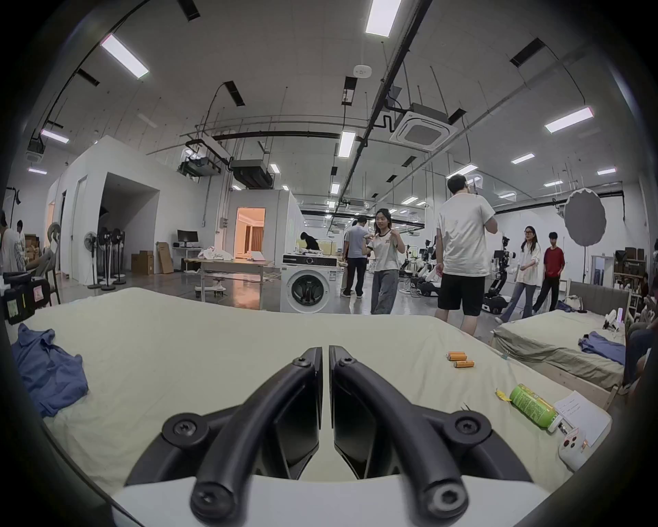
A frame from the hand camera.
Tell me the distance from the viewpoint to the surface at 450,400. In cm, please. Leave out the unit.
32.9
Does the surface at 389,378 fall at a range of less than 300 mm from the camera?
No
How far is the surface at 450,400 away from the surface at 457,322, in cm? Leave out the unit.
283.5
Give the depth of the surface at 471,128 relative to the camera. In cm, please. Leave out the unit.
305.5
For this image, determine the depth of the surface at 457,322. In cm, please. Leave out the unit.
251.8
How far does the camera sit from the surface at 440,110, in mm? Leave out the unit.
3761
